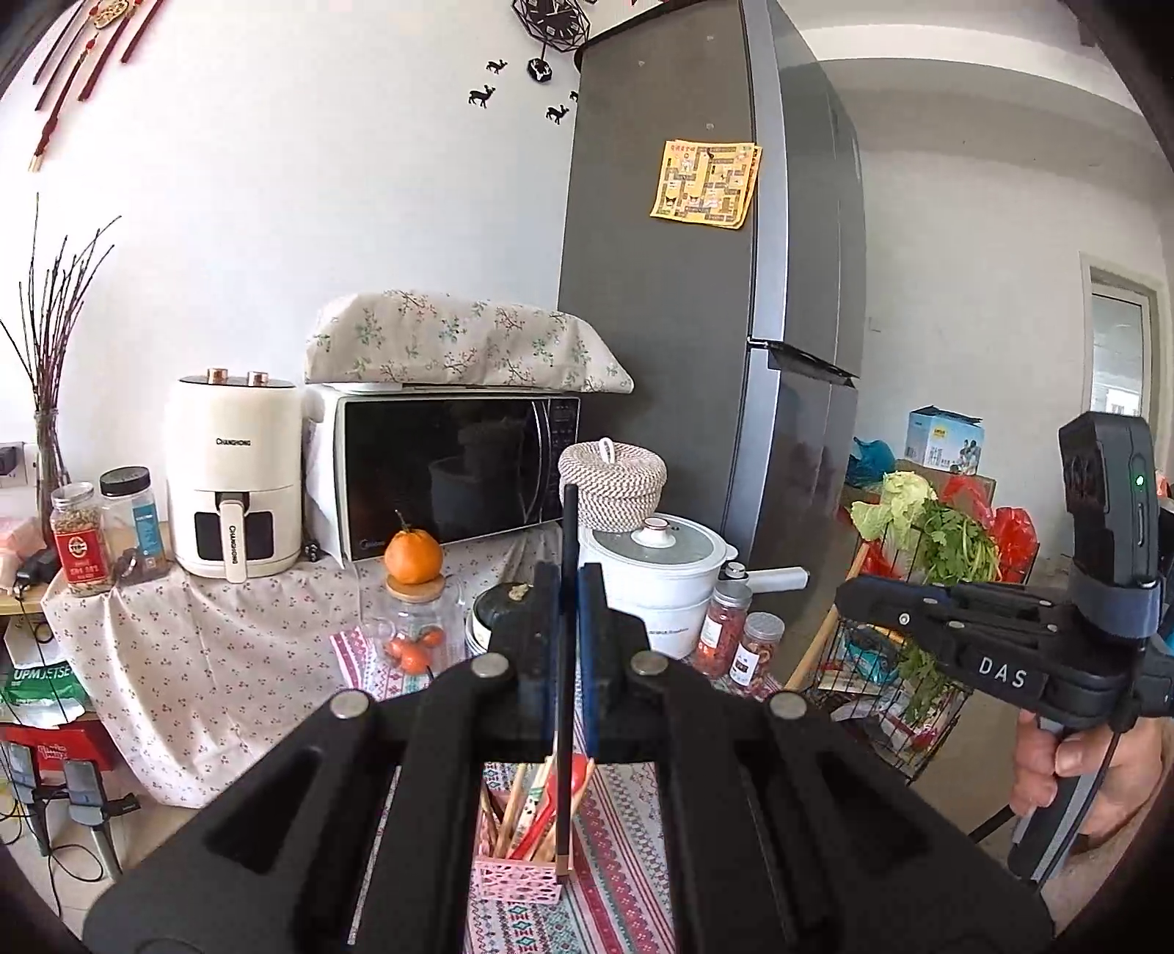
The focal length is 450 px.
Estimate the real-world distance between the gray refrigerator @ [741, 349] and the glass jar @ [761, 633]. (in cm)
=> 51.0 centimeters
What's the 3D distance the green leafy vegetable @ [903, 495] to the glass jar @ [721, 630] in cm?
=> 32.2 centimeters
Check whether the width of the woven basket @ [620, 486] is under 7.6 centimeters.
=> No
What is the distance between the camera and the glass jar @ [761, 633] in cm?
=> 53.8 centimeters
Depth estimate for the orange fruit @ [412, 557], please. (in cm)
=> 55.2 centimeters
